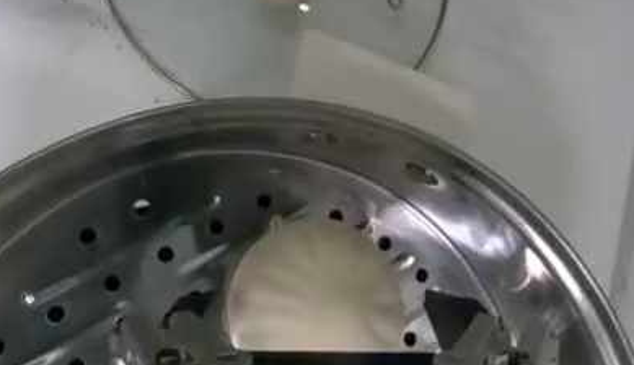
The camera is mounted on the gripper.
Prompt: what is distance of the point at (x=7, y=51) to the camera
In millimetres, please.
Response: 362 millimetres

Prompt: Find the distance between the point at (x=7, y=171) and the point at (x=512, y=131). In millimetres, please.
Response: 399 millimetres

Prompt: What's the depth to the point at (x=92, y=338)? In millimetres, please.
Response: 226 millimetres

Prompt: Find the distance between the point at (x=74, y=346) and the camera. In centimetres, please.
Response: 21.8 centimetres

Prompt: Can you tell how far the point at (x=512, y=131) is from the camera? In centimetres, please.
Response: 46.7 centimetres

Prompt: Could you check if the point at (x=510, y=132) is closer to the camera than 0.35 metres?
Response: no

